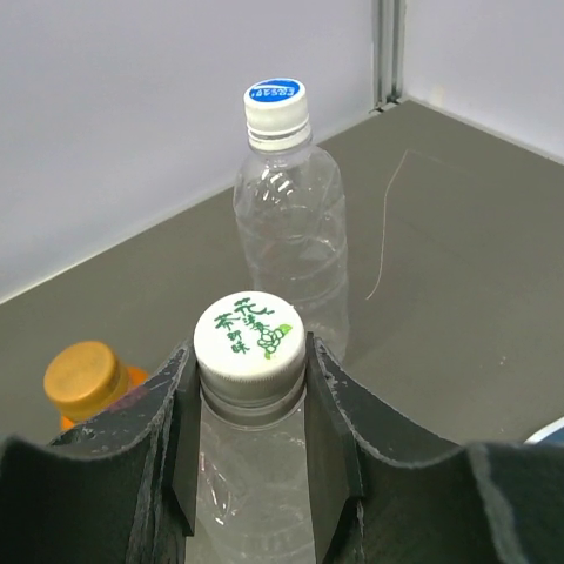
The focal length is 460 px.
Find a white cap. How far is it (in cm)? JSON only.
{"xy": [250, 331], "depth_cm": 12.0}
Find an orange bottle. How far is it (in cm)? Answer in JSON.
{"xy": [86, 378], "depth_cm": 23.8}
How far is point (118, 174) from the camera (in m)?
0.541
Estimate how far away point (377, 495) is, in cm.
6.0
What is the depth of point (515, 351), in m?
0.341
